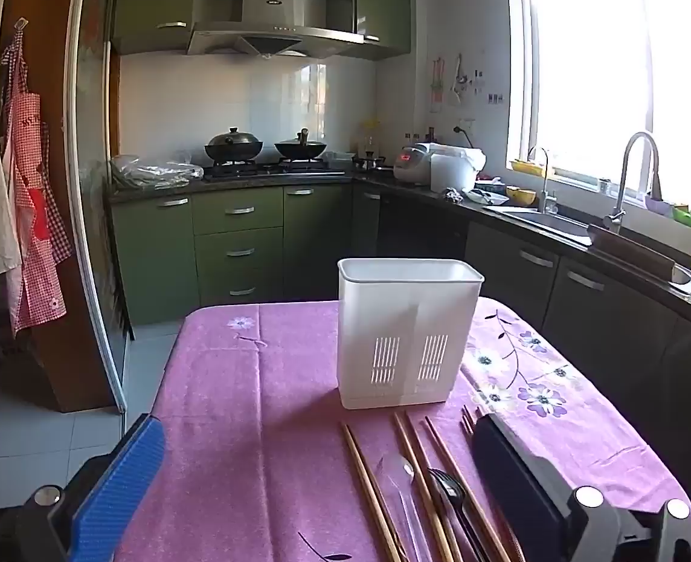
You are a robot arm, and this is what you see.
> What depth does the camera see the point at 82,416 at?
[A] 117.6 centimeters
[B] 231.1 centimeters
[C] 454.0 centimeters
A
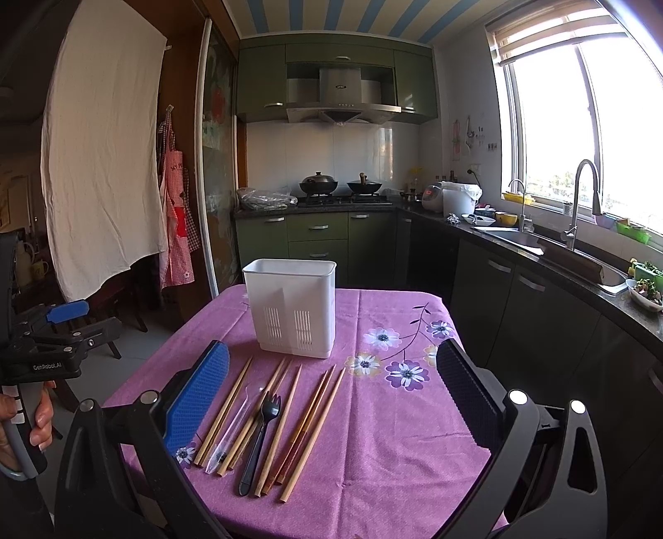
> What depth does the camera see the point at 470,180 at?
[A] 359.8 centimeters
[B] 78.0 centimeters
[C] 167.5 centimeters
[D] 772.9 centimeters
C
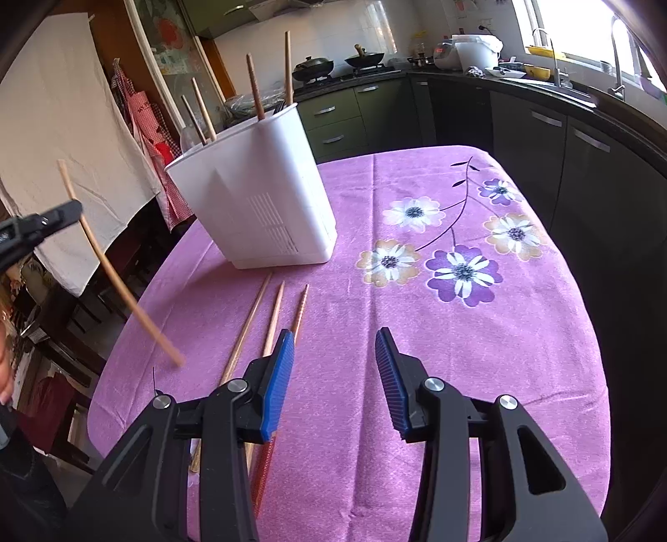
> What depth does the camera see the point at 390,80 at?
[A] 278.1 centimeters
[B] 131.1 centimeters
B
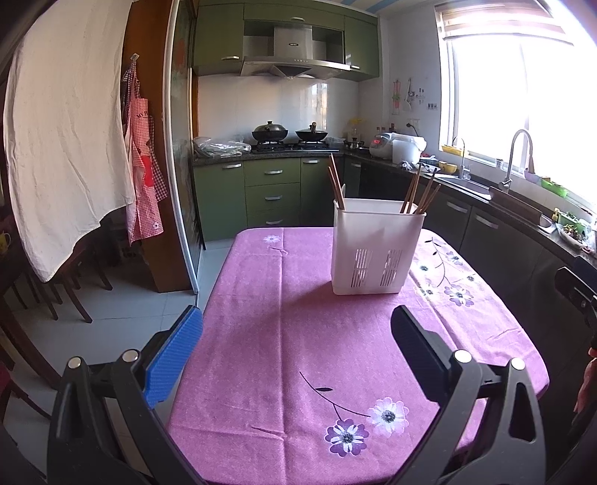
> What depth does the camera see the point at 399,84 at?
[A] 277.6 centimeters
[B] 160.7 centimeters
B
